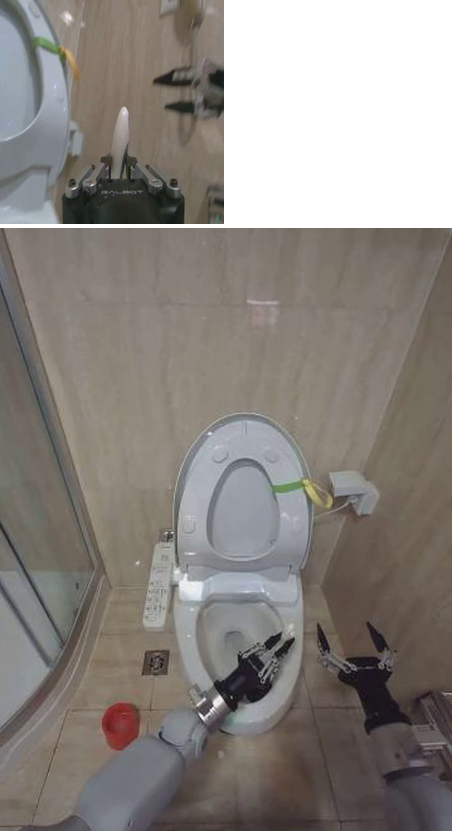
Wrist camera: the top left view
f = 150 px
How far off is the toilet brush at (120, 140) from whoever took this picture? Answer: 19.2 cm
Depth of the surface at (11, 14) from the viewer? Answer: 46.0 cm
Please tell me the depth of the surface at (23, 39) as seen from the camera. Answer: 47.0 cm
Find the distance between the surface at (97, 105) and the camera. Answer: 85.4 cm
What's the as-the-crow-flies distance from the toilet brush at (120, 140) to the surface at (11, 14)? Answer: 48.2 cm
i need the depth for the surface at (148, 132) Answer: 66.9 cm
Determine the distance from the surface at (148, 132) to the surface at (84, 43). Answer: 64.9 cm
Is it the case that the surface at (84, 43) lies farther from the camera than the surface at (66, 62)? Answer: yes
